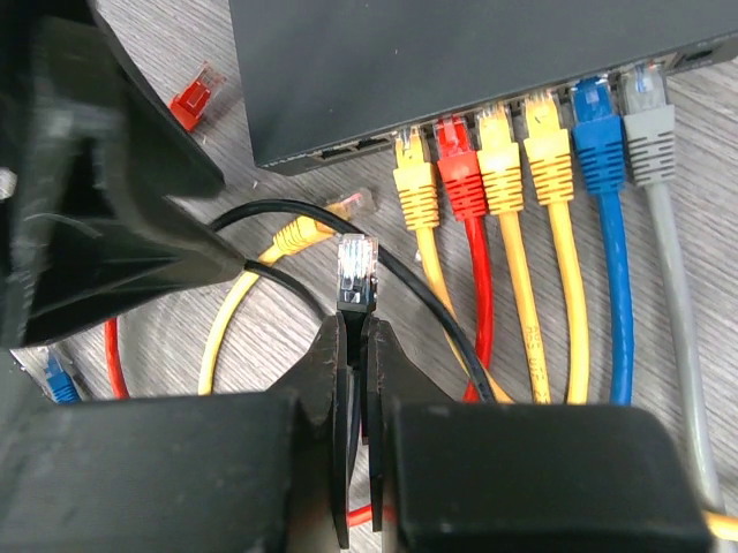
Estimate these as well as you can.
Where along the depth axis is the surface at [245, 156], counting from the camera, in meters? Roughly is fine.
~0.20 meters.
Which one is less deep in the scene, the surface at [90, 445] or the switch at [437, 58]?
The surface at [90, 445].
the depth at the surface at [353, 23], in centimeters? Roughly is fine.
~15 centimeters.
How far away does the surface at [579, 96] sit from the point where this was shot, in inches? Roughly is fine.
~5 inches.
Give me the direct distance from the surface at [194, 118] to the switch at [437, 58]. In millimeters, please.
~112 millimeters.
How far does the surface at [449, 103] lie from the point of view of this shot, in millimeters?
~142 millimeters.
